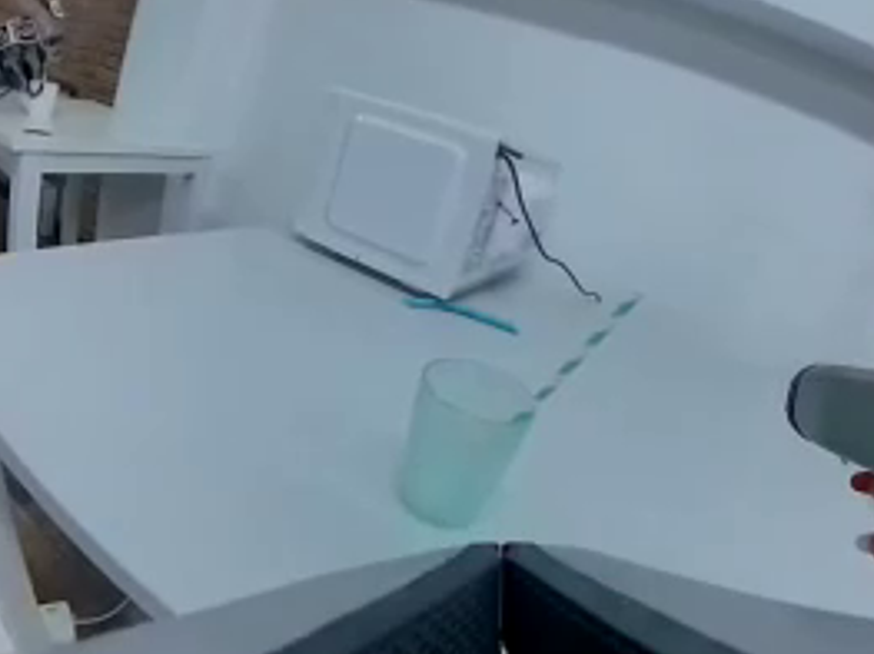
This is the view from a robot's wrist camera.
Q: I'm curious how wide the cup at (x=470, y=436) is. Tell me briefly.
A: 2.6 inches
